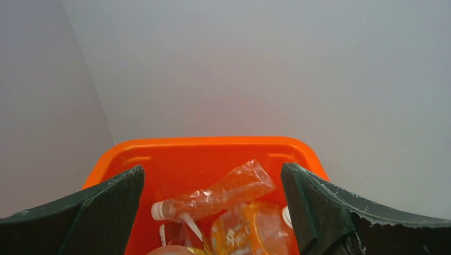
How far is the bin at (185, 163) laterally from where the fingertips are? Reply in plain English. With respect to the gripper tips, the lateral displacement of the bin at (185, 163) is 2.3 in to the left.
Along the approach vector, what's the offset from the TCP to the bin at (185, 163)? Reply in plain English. The axial distance from the jaws to the bin at (185, 163) is 4.6 in.
